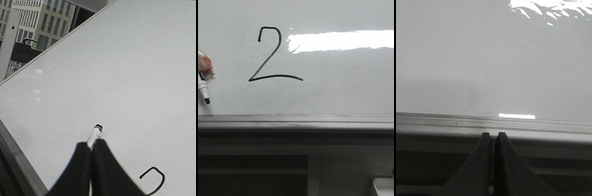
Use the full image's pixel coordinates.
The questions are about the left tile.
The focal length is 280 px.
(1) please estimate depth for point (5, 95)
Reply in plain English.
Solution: 81.9 cm, roughly.
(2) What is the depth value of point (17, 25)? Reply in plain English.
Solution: Approximately 88.6 cm.
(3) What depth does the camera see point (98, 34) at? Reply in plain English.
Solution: Point (98, 34) sits about 84.9 cm away.
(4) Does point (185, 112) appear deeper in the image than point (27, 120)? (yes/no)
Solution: No
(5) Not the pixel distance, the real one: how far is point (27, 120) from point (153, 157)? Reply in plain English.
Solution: 34.4 cm or so.
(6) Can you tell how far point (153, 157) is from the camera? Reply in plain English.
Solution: 40.8 cm from the camera.
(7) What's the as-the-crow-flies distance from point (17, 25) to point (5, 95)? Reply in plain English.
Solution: Approximately 23.5 cm.
